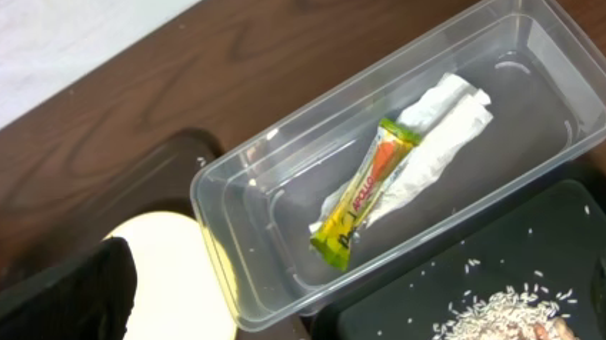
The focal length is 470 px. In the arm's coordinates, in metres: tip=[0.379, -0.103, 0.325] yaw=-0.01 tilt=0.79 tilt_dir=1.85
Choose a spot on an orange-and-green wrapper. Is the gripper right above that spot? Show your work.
Orange-and-green wrapper: pixel (395, 142)
Where the gripper would land: (464, 269)
Gap right in the image ≈ -0.053 m
Gap up in the image ≈ 0.109 m
Image right, in the arm's axes = (cos(yaw), sin(yaw)) = (cos(-0.01), sin(-0.01)) = (1.000, -0.010)
Image up, in the arm's axes = (-sin(yaw), cos(yaw)) = (0.010, 1.000)
Move = gap right × image right + gap up × image up = -0.053 × (1.000, -0.010) + 0.109 × (0.010, 1.000) = (-0.052, 0.110) m
Goal = tip + move = (0.379, -0.103) + (-0.052, 0.110) = (0.327, 0.007) m
Length of the move = √((-0.052)² + 0.110²) = 0.122 m
Lined up (within 0.02 m)? 0.122 ≥ 0.02, so no
